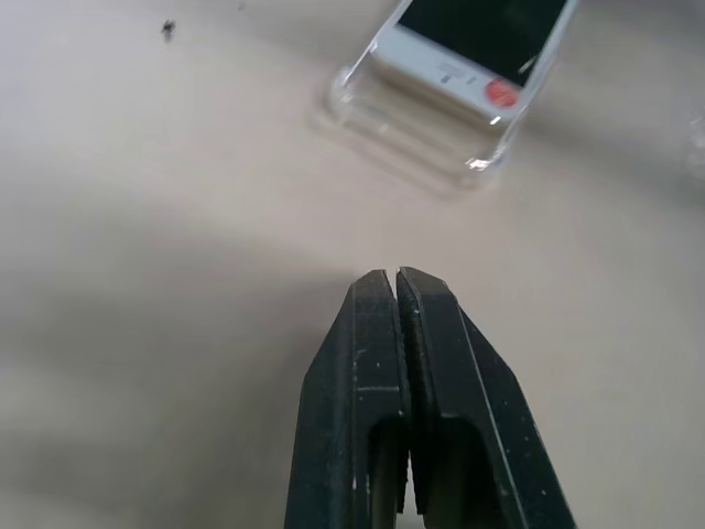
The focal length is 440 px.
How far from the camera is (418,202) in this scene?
0.12m

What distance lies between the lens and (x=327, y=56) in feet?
0.45

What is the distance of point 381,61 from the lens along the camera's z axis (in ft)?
0.43

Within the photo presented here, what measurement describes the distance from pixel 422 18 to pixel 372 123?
41mm

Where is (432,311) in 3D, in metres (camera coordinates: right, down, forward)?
(0.013, 0.007, 0.071)

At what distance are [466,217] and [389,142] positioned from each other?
0.106 feet

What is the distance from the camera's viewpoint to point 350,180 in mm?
124

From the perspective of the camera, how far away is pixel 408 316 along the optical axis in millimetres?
73

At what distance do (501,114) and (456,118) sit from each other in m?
0.01

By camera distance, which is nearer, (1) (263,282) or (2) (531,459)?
(2) (531,459)

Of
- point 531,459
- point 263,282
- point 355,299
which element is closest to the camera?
point 531,459

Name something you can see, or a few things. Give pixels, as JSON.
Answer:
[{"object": "clear plastic phone case", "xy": [408, 137]}]

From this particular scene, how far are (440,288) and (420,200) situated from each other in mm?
53

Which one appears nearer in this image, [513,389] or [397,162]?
[513,389]

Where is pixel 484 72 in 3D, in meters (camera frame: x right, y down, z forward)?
(0.041, -0.061, 0.134)

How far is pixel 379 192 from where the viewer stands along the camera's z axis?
12.4 cm

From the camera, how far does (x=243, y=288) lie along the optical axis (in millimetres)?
103

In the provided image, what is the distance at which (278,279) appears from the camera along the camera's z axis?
0.11 meters
